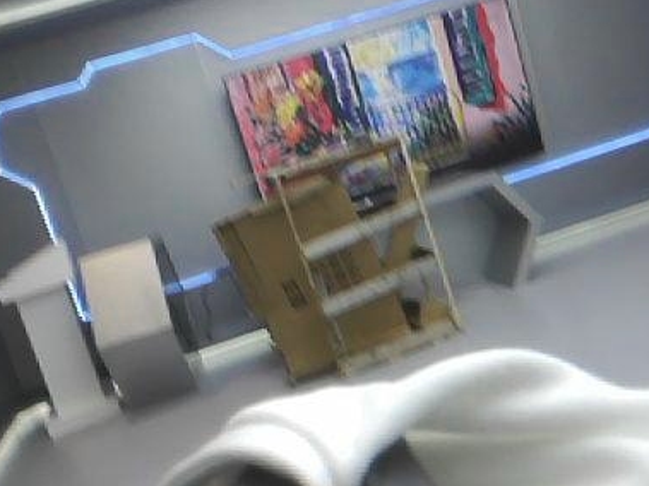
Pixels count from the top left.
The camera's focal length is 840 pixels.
**Question:** How far would I have to move to get from the point at column 216, row 50 to the point at column 362, row 72 in a straight line (cm)?
**Answer:** approx. 97 cm

**Question:** how far away is the point at column 506, row 38 from the camera in this shot
Measure in cm.
**Answer:** approx. 580 cm

**Question:** For the point at column 141, row 267 and the point at column 632, row 158, whose distance to the camera is larger?
**Answer:** the point at column 632, row 158

**Question:** How far is the point at column 141, row 267 from the point at column 646, row 21 (cm)?
**Answer:** approx. 390 cm

**Question:** What's the range from the camera to the point at column 216, row 50 (cm)?
**Answer:** approx. 563 cm

**Question:** Depth to the point at column 271, row 11, please. Measure in cm.
**Answer:** approx. 568 cm

